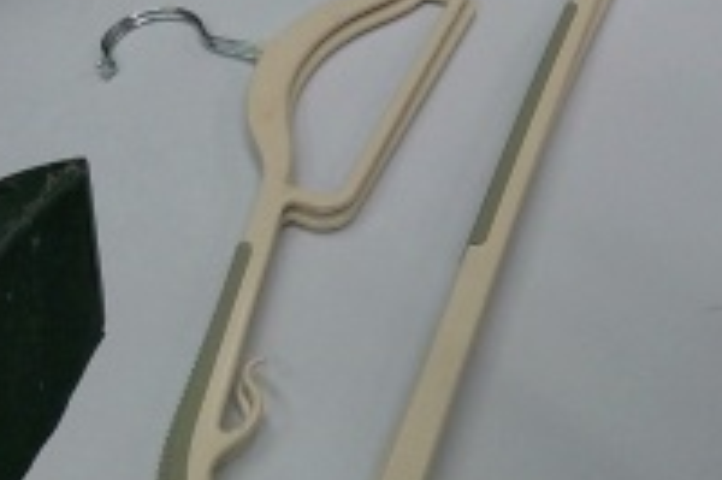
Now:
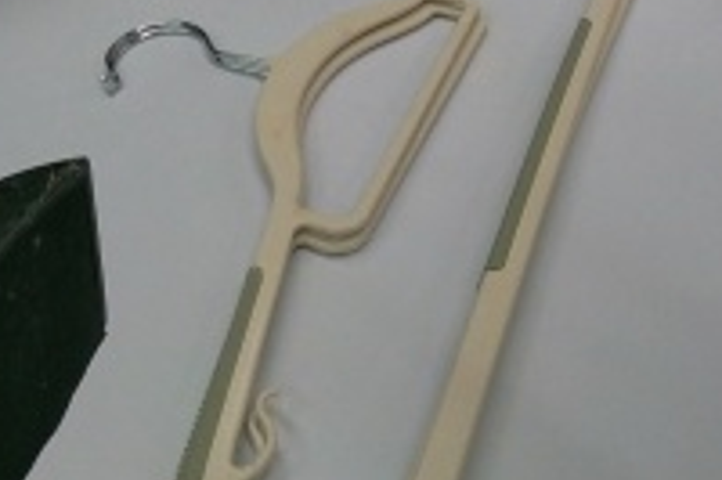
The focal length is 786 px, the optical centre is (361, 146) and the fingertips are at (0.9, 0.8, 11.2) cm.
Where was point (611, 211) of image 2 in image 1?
[594, 189]
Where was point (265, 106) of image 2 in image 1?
[256, 89]
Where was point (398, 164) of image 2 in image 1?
[385, 143]
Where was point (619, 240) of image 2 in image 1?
[601, 217]
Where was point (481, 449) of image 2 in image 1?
[461, 417]
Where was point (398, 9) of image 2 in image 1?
out of view
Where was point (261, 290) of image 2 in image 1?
[250, 264]
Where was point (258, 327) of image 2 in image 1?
[246, 299]
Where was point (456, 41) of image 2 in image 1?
[445, 25]
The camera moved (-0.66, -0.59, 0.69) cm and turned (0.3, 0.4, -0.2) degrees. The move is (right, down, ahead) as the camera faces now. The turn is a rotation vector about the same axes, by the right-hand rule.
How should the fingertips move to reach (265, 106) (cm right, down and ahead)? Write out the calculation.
Same point in image 1: (256, 89)
Lens distortion: small
Without the rotation = (256, 89) rotated by (-0.3, -0.4, 0.2) degrees = (251, 93)
Parallax in x = 251 - 265 = -14 px
Pixels from centre = 251 - 361 = -110 px
Depth = (focal length * move right - pixels from centre * move ahead) / parallax = (786 * (-0.66) - (-110) * 0.69) / (-14) = (-518.76 - (-75.9)) / (-14) = -442.86 / (-14) = 31.6 cm
Right of the camera = (x - centre x) * depth / focal length = (265 - 361) * 31.6 / 786 = -3.9 cm
Down from the camera = (y - centre y) * depth / focal length = (106 - 146) * 31.6 / 786 = -1.6 cm
Offset = (right, down, depth) - fingertips = (-3.9, -1.6, 31.6) - (0.9, 0.8, 11.2) = (-4.8, -2.4, 20.4) cm
Is that point where the fingertips would close? no
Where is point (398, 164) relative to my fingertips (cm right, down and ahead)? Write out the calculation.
Same point in image 1: (385, 143)
Lens distortion: small
Without the rotation = (385, 143) rotated by (-0.3, -0.4, 0.2) degrees = (380, 147)
Parallax in x = 380 - 398 = -18 px
Pixels from centre = 380 - 361 = 19 px
Depth = (focal length * move right - pixels from centre * move ahead) / parallax = (786 * (-0.66) - 19 * 0.69) / (-18) = (-518.76 - 13.11) / (-18) = -531.87 / (-18) = 29.5 cm
Right of the camera = (x - centre x) * depth / focal length = (398 - 361) * 29.5 / 786 = 1.4 cm
Down from the camera = (y - centre y) * depth / focal length = (164 - 146) * 29.5 / 786 = 0.7 cm
Offset = (right, down, depth) - fingertips = (1.4, 0.7, 29.5) - (0.9, 0.8, 11.2) = (0.5, -0.1, 18.3) cm
Is that point where the fingertips would close? no
